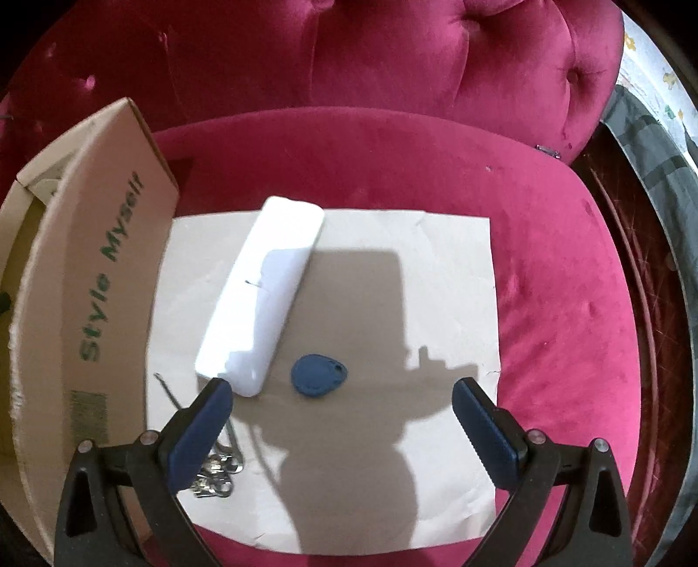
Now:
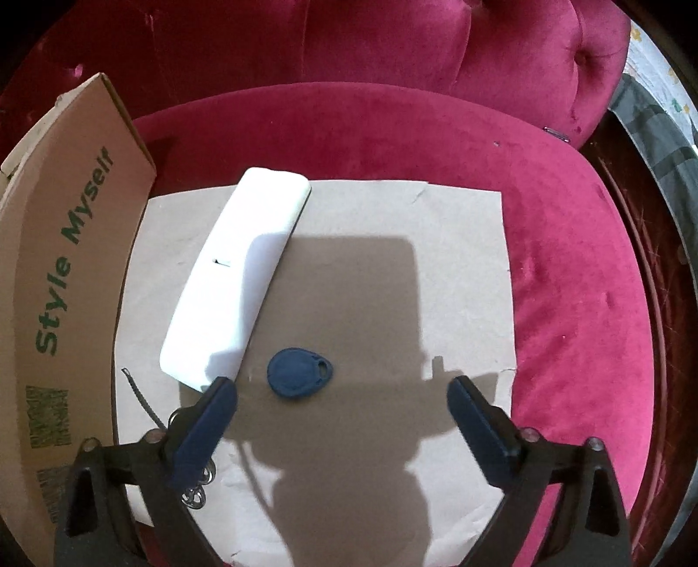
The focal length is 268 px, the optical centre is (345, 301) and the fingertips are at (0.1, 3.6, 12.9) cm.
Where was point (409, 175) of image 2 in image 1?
[409, 204]
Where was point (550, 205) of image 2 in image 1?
[536, 225]
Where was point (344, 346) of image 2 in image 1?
[356, 352]
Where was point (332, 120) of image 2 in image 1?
[341, 149]
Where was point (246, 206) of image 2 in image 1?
[269, 232]
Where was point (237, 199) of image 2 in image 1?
[260, 226]
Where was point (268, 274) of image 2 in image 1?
[289, 293]
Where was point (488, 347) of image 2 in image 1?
[476, 354]
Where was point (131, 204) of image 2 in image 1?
[158, 224]
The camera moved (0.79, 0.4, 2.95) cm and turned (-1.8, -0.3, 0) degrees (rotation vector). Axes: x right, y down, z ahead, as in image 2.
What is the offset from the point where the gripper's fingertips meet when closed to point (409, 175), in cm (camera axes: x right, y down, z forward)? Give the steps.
Match in image 1: (409, 204)
Lens distortion: too large to triangulate
Depth by eye: about 17.1 cm
Right of the camera: about 4.6 cm
Down from the camera: about -9.0 cm
Offset = (right, down, depth) - fingertips = (4.6, -9.0, 17.1) - (0.1, 3.6, 12.9) = (4.5, -12.6, 4.2) cm
Between the fingers? no
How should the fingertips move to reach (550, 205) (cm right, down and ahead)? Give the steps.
Match in image 1: (536, 225)
Lens distortion: too large to triangulate
Depth by eye: about 17.6 cm
Right of the camera: about 18.4 cm
Down from the camera: about -8.6 cm
Offset = (right, down, depth) - fingertips = (18.4, -8.6, 17.6) - (0.1, 3.6, 12.9) = (18.3, -12.2, 4.7) cm
Between the fingers? no
